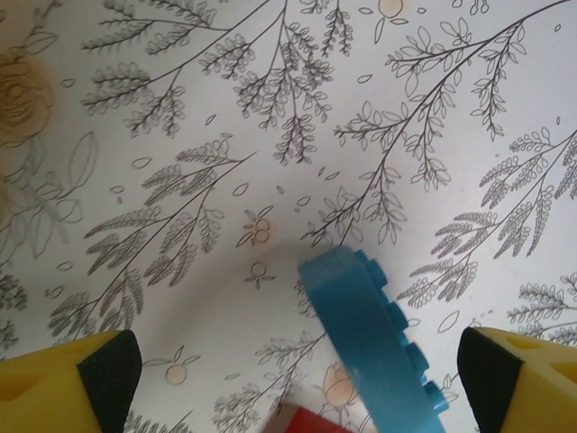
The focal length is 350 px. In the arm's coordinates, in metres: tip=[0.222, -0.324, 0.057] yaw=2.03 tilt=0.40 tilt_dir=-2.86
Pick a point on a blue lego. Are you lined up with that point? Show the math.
Blue lego: at (343, 283)
Going straight down, the gripper lands at: (289, 301)
Offset right in the picture ≈ 0.014 m
Offset up in the picture ≈ 0.014 m
Picture right, in the arm's axes = (cos(yaw), sin(yaw)) = (cos(2.03), sin(2.03)) = (-0.443, 0.896)
Picture up, in the arm's axes = (-sin(yaw), cos(yaw)) = (-0.896, -0.443)
Move = offset right × picture right + offset up × picture up = 0.014 × (-0.443, 0.896) + 0.014 × (-0.896, -0.443) = (-0.019, 0.006) m
Target = tip + move = (0.222, -0.324) + (-0.019, 0.006) = (0.203, -0.318) m
Length of the move = √((-0.019)² + 0.006²) = 0.01992 m
Lined up (within 0.02 m)? 0.01992 < 0.02, so yes
